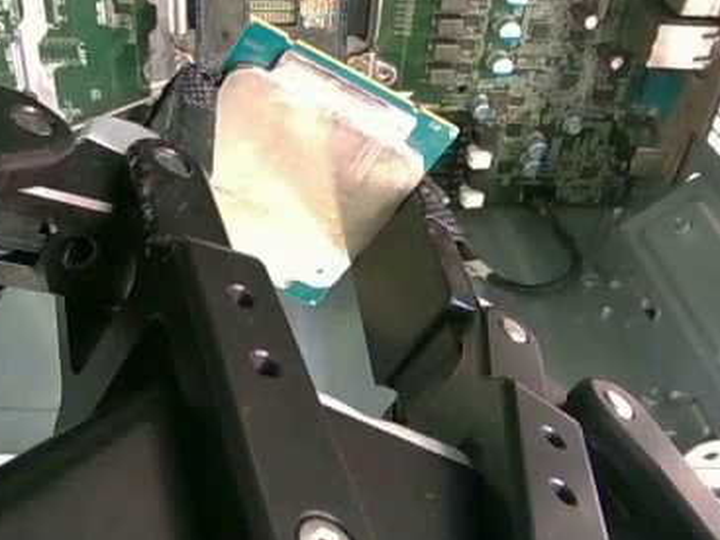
Of the pair the spot at pixel <91, 242> and the spot at pixel <495, 281>, the one farther out is the spot at pixel <495, 281>.
The spot at pixel <97, 531> sits sixty-two millimetres from the camera.
The distance between the camera and the spot at pixel <662, 297> comes out to two hundred ninety millimetres.
The picture puts the spot at pixel <414, 537> at a depth of seventy-eight millimetres.
From where the picture was taken, the spot at pixel <24, 185> is about ninety-six millimetres away.
